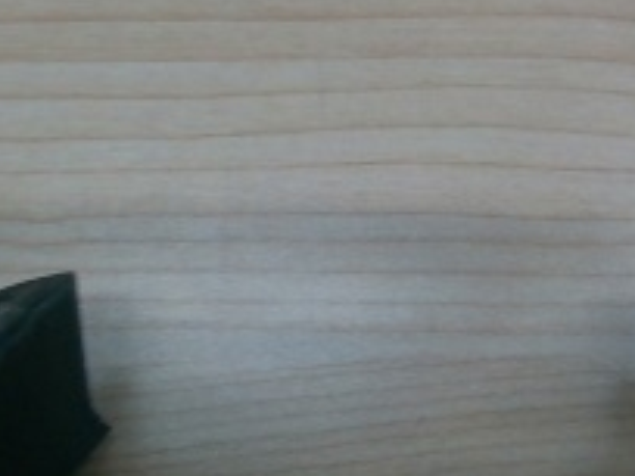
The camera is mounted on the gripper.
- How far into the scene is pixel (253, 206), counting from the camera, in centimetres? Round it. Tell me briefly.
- The camera is separated from pixel (253, 206) by 12 centimetres.
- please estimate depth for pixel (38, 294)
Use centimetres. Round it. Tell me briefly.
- Pixel (38, 294) is at a depth of 8 centimetres.
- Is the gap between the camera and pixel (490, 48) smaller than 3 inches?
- No
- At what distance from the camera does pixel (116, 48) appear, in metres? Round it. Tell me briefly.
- From the lens, pixel (116, 48) is about 0.14 metres away.
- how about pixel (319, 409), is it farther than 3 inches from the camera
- Yes
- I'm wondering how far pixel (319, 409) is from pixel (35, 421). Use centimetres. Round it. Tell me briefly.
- Measured point to point, pixel (35, 421) and pixel (319, 409) are 4 centimetres apart.
